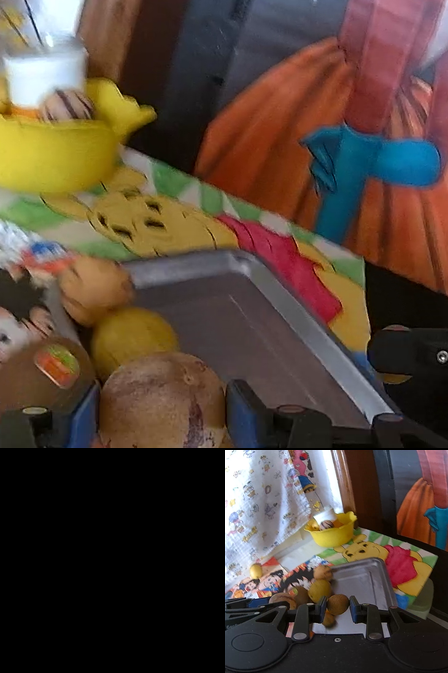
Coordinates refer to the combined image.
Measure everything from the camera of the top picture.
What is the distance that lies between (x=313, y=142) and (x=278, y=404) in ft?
1.863

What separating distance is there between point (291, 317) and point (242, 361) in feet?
0.235

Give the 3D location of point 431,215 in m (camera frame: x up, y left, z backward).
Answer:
(0.025, -0.394, -0.799)

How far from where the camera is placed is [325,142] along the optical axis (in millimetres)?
781

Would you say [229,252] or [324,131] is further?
[324,131]

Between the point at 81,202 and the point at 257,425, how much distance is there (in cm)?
41.0

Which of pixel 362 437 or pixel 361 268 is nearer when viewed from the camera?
pixel 362 437

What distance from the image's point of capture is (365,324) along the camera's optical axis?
0.451 metres

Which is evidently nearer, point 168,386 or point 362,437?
point 362,437

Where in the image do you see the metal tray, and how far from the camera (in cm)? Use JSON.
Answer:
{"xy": [257, 321], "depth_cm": 37.1}

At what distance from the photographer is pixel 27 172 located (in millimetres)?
406

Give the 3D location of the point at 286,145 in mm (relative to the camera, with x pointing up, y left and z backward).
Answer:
(140, -111, -794)

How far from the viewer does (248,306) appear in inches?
15.06

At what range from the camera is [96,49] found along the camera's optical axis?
1.812 ft

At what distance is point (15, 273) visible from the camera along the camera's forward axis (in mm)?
333

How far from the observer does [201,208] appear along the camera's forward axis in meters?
0.546

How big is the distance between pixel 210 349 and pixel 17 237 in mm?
193

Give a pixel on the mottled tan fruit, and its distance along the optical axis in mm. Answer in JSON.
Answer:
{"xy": [162, 416], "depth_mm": 124}

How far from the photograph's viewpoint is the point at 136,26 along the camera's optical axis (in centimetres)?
55.8
